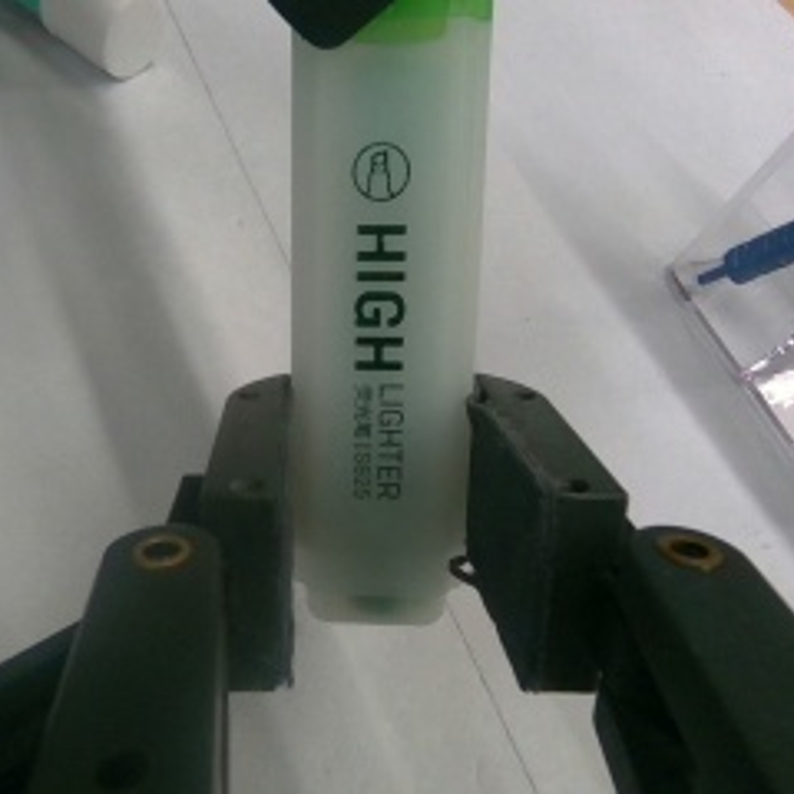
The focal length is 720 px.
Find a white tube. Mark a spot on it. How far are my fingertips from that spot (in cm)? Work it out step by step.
Where the fingertips would meet: pixel (373, 438), depth ≈ 11.2 cm
White tube: pixel (392, 90), depth ≈ 8.3 cm
Forward = object depth - fingertip depth = 8.3 - 11.2 = -2.9 cm
Right of the fingertips ≈ 0.0 cm
Down from the fingertips ≈ -4.2 cm
Total distance = √(forward² + right² + down²) = √((-2.9)² + 0.0² + (-4.2)²) = 5.1 cm
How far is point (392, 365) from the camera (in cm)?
8.7
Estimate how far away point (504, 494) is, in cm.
8.3
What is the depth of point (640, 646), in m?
0.07
